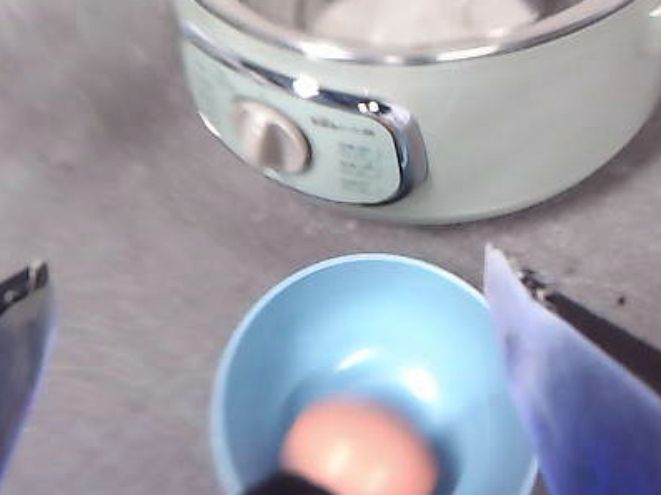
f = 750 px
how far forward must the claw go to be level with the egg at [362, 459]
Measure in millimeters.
110

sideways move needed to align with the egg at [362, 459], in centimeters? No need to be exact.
right 3

